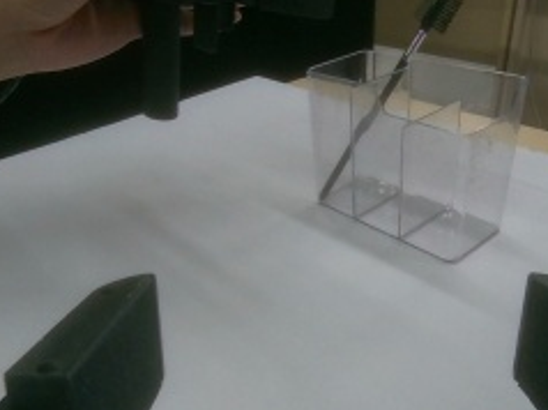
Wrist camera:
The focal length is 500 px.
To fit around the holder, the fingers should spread 5.5 inches.
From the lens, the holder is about 10.7 inches away.
